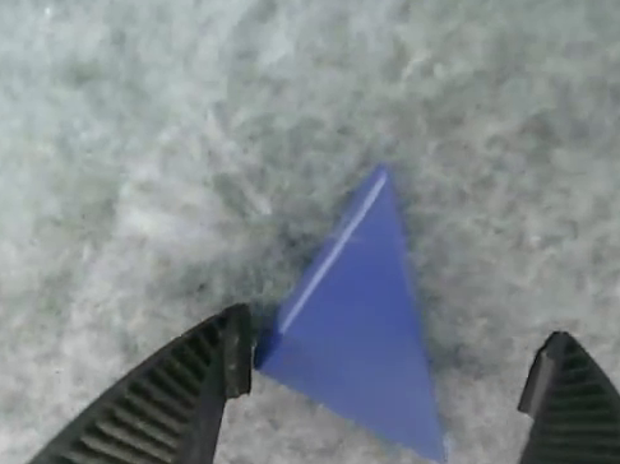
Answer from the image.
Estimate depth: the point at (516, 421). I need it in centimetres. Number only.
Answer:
13.5
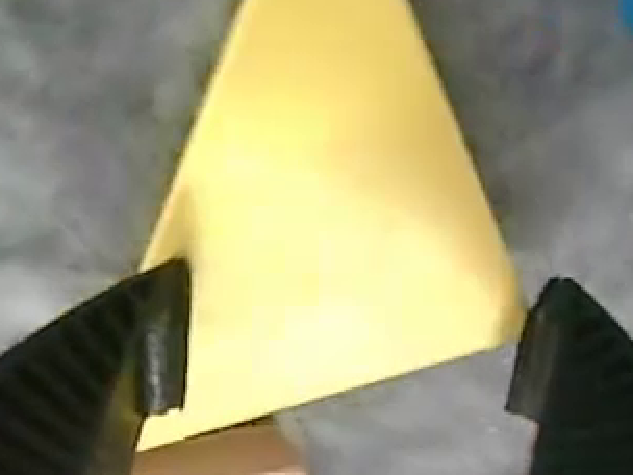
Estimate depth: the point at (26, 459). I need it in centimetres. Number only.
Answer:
9.0
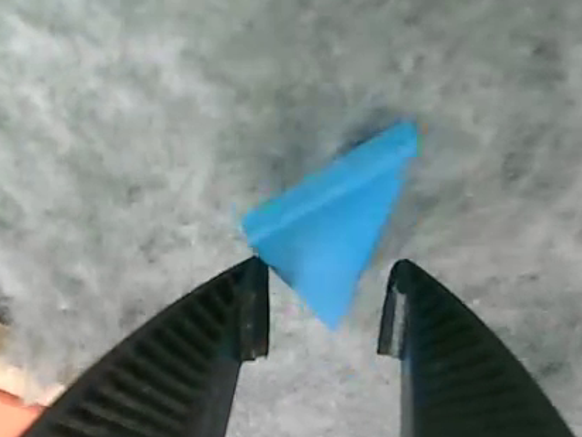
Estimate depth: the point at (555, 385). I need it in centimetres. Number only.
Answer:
14.9
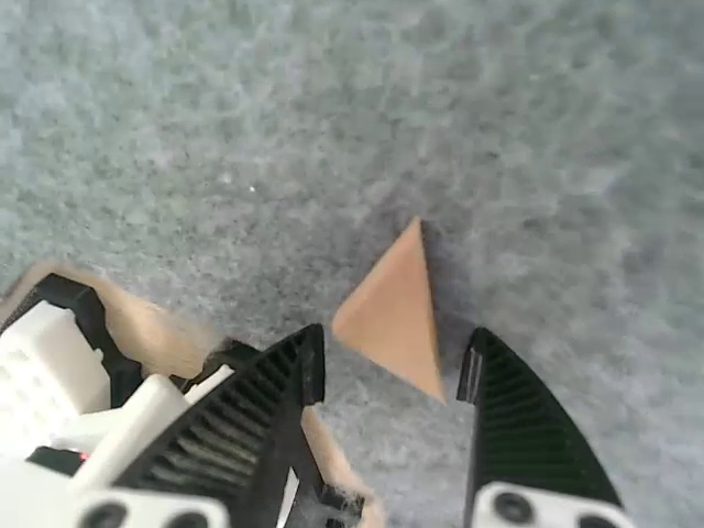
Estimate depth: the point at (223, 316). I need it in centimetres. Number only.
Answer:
13.6
